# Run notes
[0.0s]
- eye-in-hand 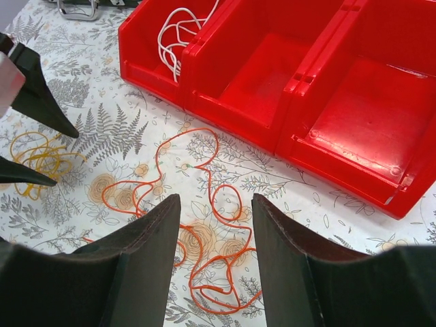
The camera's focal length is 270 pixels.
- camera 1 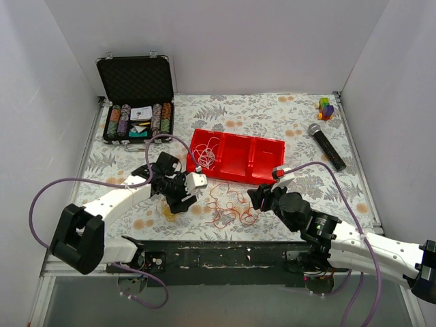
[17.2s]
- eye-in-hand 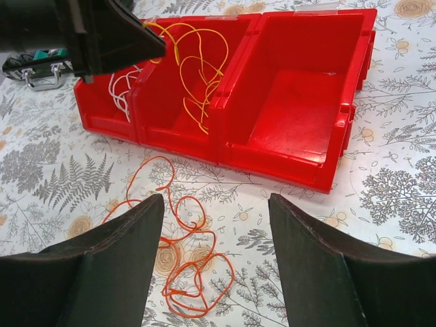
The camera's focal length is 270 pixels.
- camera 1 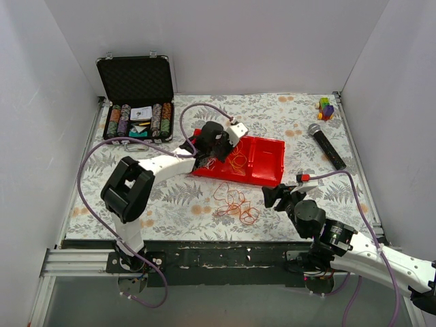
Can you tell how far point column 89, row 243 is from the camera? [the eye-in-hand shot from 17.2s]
8.0cm

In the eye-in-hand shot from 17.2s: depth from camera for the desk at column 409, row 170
25.5cm

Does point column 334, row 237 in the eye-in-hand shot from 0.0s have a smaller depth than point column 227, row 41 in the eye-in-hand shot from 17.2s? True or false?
true

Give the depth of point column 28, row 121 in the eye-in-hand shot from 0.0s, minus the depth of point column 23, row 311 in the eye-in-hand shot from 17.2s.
38.1cm

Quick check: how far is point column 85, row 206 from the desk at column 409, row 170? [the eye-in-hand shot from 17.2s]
39.7cm

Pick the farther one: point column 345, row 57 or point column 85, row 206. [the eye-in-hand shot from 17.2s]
point column 85, row 206

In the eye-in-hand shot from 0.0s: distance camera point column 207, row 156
31.6cm

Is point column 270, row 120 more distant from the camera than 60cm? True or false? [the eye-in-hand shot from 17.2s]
false

